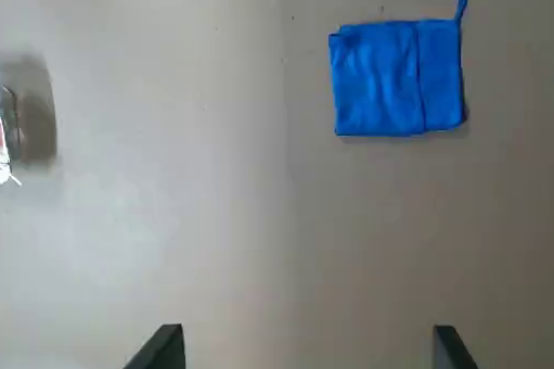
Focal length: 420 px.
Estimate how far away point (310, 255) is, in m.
0.607
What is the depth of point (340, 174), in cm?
58.6
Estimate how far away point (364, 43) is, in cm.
54.9
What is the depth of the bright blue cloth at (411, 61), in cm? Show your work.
Actual size ≈ 17.1 cm
Edge pixels: (331, 67), (460, 58)
Apparent size = sqrt((460 - 331)^2 + (67 - 58)^2) = 129 px
Depth = focal length * actual size / apparent size = 420 * 17.1 / 129 = 55.7 cm
